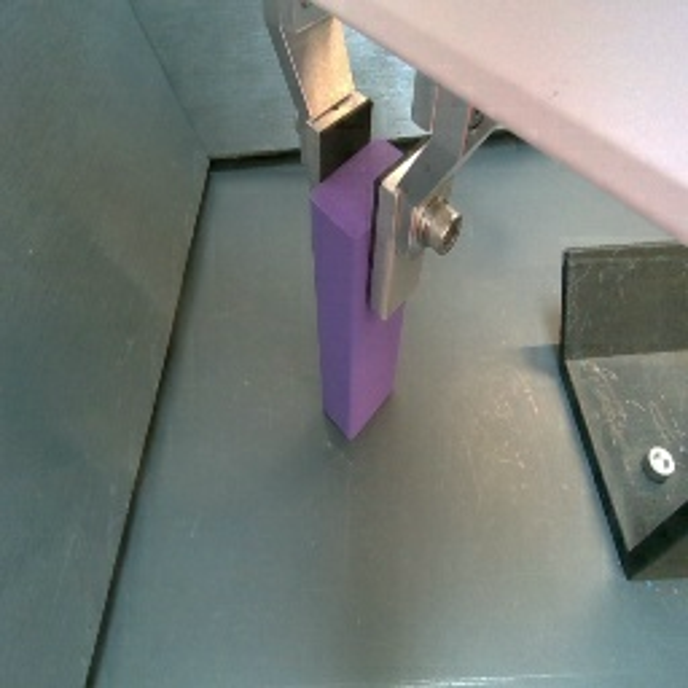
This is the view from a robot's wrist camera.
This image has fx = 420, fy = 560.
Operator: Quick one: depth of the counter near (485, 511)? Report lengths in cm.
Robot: 18.2 cm.
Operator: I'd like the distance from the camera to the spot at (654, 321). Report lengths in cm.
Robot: 20.3 cm.
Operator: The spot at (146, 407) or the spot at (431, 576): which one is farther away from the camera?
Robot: The spot at (146, 407).
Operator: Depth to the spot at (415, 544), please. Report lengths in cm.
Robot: 17.8 cm.
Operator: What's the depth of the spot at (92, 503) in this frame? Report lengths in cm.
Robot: 17.5 cm.
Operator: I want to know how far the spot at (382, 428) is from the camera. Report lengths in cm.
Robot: 20.5 cm.
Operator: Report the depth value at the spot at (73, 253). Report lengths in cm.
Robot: 20.4 cm.
